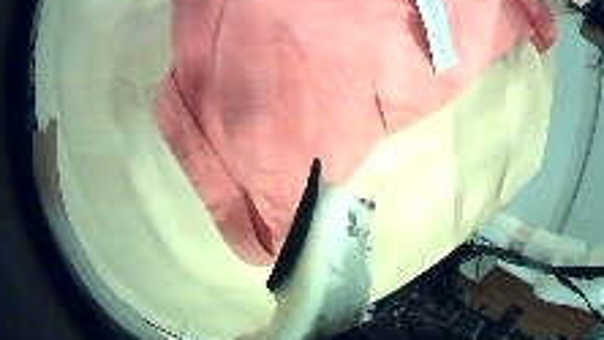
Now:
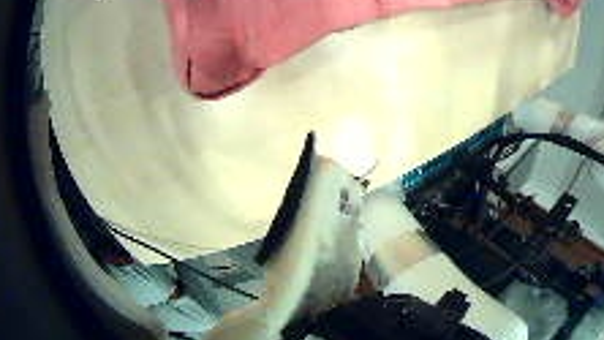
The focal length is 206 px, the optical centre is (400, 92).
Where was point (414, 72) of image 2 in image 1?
[379, 247]
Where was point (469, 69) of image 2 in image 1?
[428, 228]
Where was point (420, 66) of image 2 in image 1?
[384, 243]
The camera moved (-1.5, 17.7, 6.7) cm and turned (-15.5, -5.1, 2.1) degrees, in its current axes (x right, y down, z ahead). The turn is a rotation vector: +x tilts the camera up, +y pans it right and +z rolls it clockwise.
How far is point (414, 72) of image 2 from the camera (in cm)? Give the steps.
Same point in image 1: (379, 247)
Lens distortion: too large to triangulate
Estimated depth ≈ 24.4 cm
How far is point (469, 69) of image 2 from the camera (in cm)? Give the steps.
Same point in image 1: (428, 228)
Lens distortion: too large to triangulate
Estimated depth ≈ 29.6 cm
